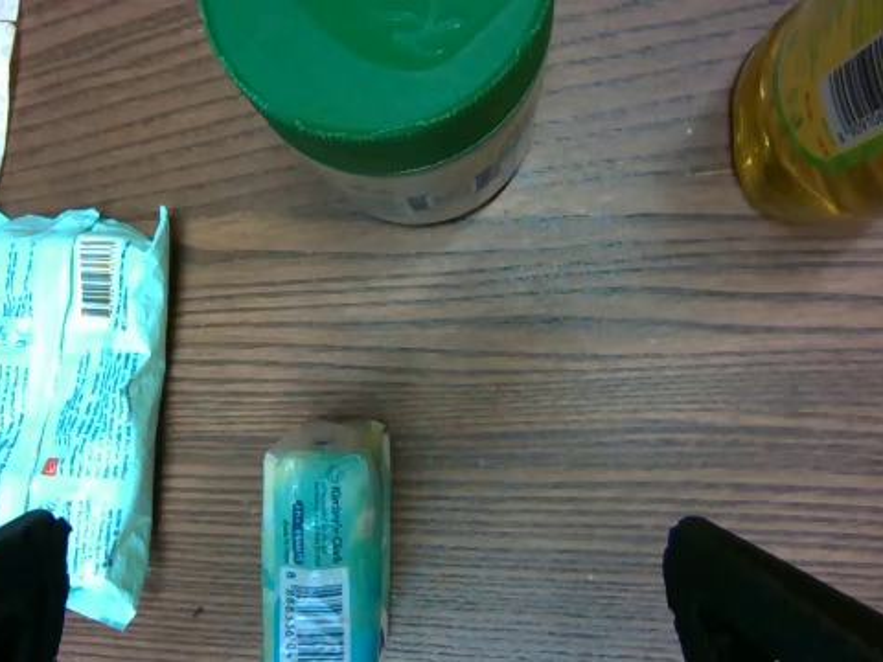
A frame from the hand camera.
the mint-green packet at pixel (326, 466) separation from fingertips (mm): 47
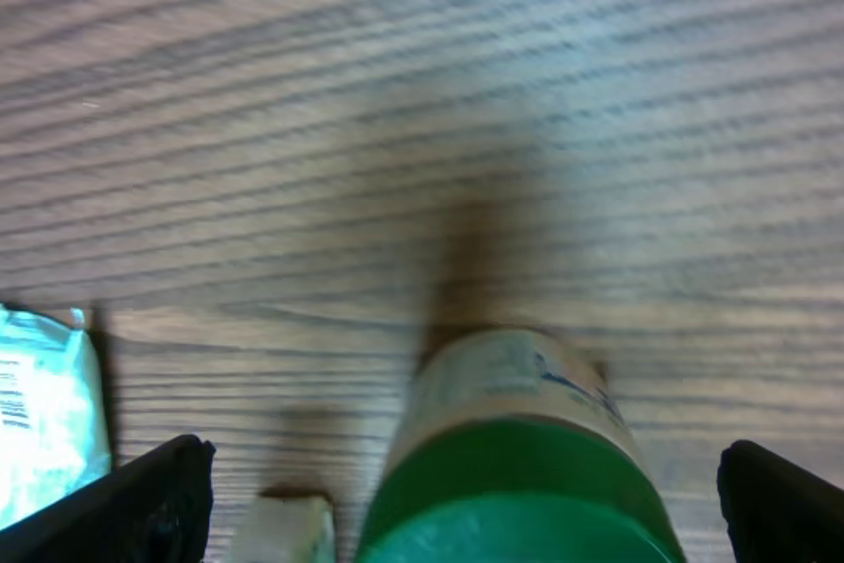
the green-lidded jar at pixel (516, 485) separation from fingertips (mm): 14
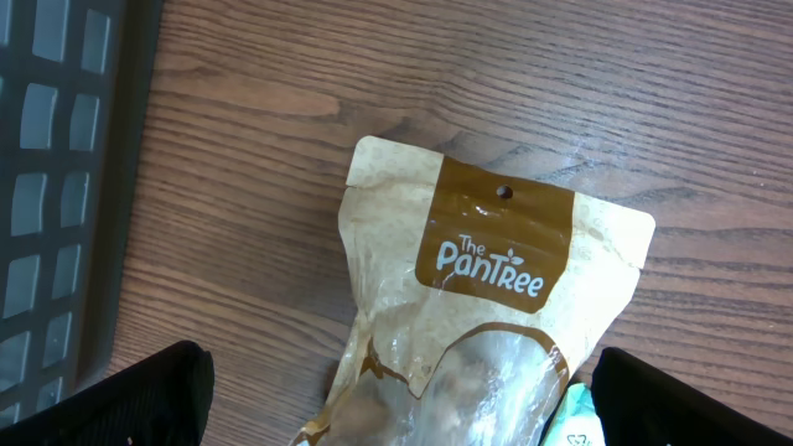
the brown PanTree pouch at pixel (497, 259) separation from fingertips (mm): 100
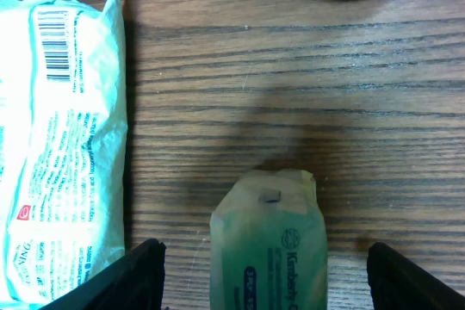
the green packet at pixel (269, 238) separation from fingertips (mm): 40
